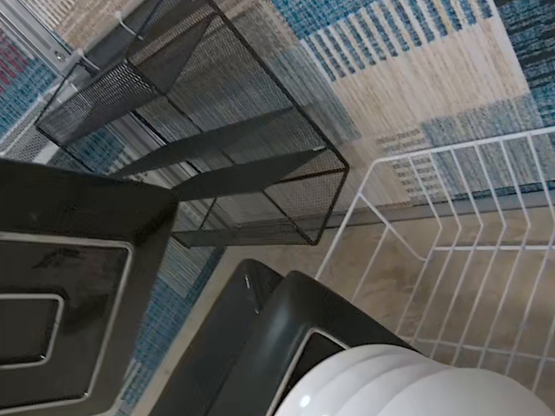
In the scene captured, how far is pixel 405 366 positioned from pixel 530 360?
0.583 feet

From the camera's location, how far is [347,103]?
640mm

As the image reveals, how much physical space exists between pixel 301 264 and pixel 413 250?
0.646ft

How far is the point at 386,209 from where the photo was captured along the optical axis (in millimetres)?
716

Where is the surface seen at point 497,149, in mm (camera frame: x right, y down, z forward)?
(245, -58, 565)

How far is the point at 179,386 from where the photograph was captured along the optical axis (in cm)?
37.2

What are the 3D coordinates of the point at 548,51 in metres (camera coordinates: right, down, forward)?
(0.247, -0.131, 0.471)

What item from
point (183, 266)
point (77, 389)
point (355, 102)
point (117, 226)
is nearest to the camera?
point (117, 226)

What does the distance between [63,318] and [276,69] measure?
420 millimetres

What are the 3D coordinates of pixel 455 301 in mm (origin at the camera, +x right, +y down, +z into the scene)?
(191, 97, 527)

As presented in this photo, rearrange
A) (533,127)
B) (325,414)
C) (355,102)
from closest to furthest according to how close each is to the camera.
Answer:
(325,414)
(533,127)
(355,102)

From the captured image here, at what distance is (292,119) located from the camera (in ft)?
2.18

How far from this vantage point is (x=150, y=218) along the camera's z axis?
35.8cm

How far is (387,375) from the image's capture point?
0.31 meters

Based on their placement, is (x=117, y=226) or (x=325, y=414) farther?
(x=117, y=226)

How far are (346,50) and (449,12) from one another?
4.89 inches

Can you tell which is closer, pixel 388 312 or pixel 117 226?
pixel 117 226

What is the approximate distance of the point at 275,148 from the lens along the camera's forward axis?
2.414 feet

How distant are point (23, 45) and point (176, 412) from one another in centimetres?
69.4

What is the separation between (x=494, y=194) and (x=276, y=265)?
0.35m

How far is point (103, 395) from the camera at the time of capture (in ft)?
1.32

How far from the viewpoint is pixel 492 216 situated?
577 mm

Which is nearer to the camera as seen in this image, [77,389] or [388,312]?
[77,389]
